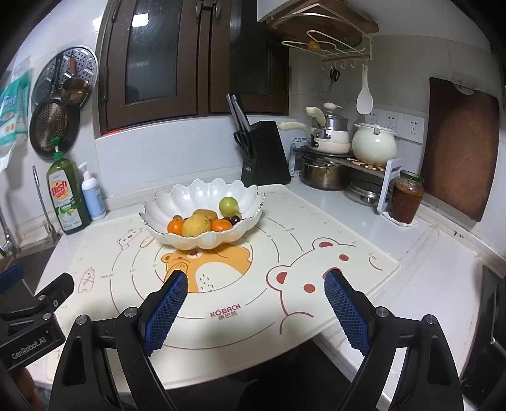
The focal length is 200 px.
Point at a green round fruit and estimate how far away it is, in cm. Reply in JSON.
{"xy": [229, 206], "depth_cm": 45.6}
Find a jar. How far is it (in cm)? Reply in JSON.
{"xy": [408, 189], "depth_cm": 42.0}
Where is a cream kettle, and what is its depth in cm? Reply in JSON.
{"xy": [373, 143], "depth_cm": 48.6}
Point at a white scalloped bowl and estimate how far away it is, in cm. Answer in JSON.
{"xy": [183, 200], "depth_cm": 51.1}
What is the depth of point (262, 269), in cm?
33.2
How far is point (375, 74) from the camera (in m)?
0.482
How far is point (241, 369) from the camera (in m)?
0.177
